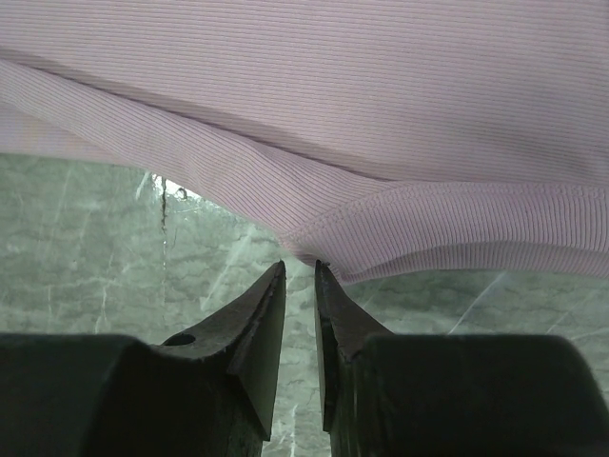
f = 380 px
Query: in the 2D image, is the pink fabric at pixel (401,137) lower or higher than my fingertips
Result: higher
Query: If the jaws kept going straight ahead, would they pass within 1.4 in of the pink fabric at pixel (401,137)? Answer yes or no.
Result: no
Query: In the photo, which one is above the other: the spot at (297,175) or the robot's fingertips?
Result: the spot at (297,175)
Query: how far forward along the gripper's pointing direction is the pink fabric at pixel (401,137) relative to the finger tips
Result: about 3.9 cm
